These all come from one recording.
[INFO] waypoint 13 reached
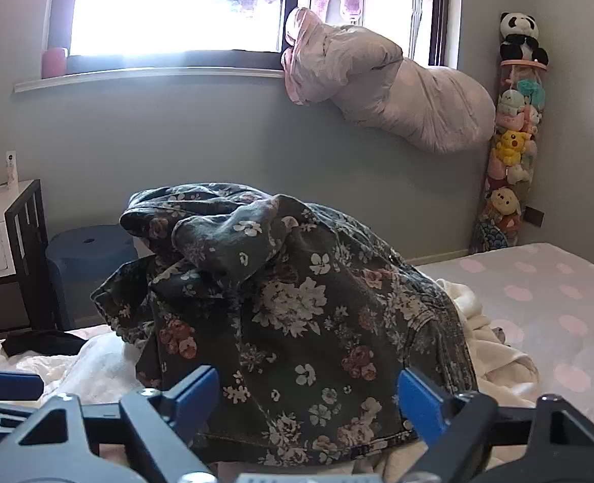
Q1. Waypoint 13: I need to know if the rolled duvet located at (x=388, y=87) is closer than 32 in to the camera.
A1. No.

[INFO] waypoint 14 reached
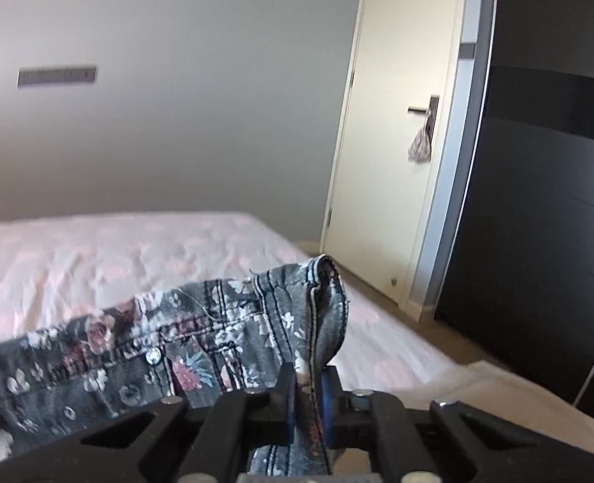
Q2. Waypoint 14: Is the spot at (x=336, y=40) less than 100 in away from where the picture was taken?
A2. Yes.

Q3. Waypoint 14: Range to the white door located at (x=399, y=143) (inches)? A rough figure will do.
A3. 69

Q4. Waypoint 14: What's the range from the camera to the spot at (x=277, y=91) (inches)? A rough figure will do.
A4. 77

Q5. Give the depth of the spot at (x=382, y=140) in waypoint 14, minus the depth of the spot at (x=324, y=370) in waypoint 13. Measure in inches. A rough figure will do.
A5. 64

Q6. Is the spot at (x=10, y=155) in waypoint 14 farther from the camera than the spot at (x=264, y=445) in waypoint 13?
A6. Yes.

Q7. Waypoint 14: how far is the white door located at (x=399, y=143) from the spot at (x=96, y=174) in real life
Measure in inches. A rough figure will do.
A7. 58

